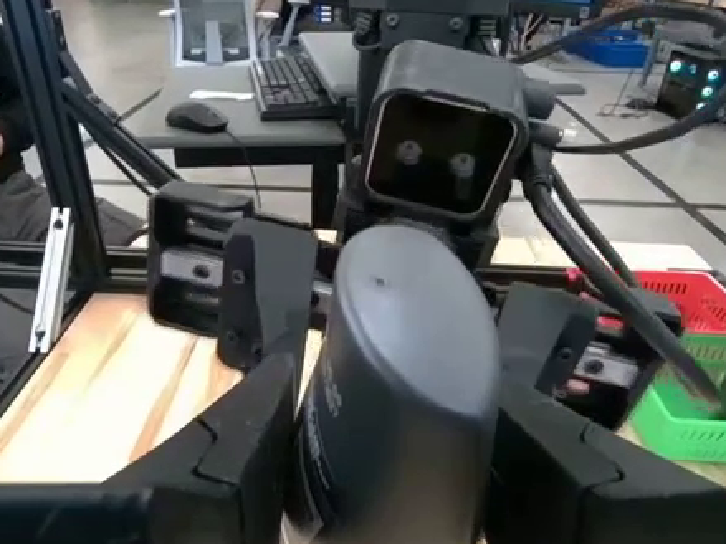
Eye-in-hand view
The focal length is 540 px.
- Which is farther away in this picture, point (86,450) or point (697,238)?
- point (697,238)
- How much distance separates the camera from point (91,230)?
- 57.2 cm
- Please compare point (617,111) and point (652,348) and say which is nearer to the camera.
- point (652,348)
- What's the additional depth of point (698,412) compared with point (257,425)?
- 42.7 cm
